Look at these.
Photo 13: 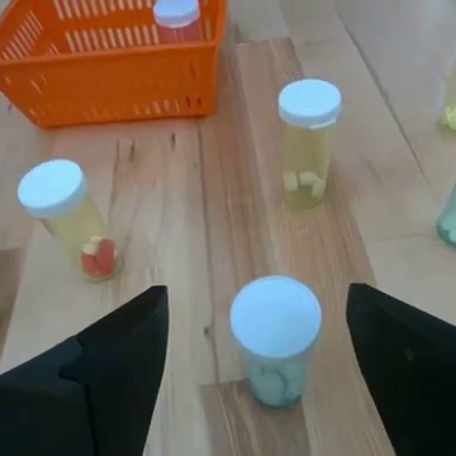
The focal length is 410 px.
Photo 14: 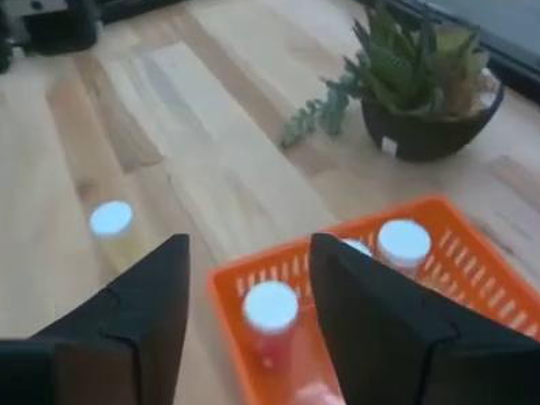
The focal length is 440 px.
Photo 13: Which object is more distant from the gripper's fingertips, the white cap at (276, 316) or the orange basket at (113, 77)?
The orange basket.
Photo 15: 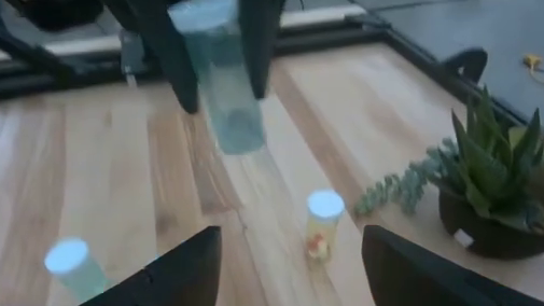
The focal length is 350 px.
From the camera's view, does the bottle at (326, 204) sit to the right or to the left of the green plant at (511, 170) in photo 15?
Left.
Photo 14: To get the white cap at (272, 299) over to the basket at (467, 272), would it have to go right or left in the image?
Right.
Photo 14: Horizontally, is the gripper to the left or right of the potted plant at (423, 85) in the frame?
Left.
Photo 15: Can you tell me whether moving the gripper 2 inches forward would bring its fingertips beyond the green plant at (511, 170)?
No.
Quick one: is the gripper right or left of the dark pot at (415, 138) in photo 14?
Left.
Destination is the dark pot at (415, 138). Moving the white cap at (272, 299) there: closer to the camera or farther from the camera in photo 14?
Farther.
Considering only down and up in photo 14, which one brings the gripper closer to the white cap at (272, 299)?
Down.
